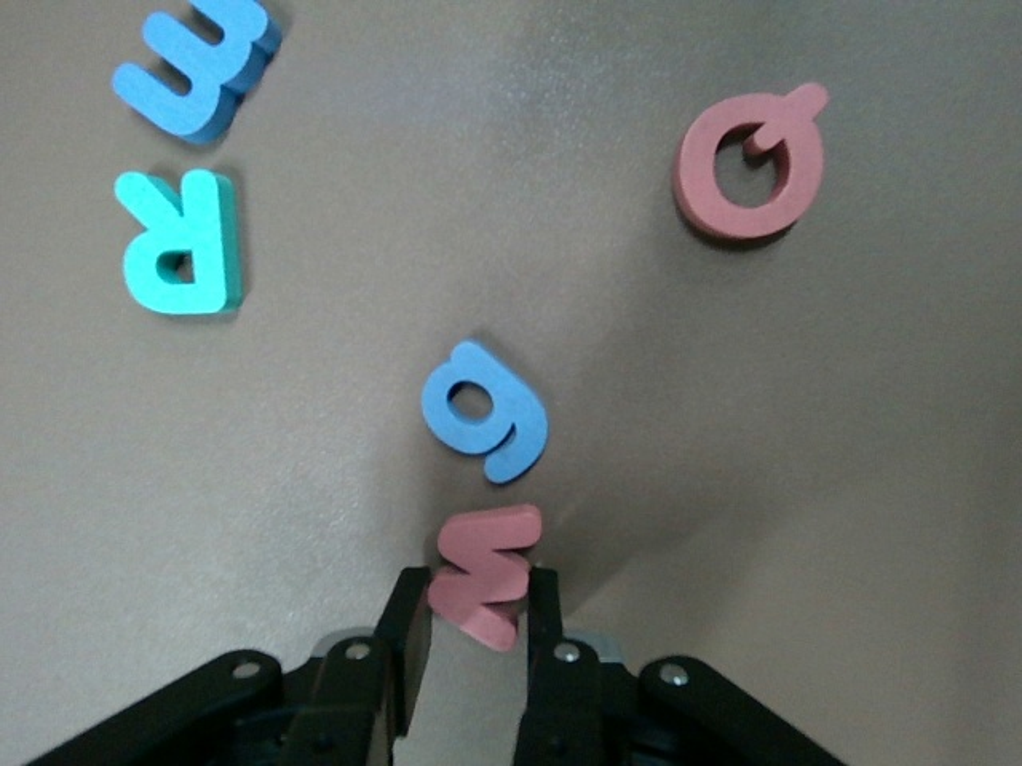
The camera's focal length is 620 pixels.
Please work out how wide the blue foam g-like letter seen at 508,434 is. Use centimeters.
Around 2.3 centimeters
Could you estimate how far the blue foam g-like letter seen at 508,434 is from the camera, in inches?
Around 6.1 inches
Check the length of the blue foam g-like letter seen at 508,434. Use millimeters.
Around 32 millimeters
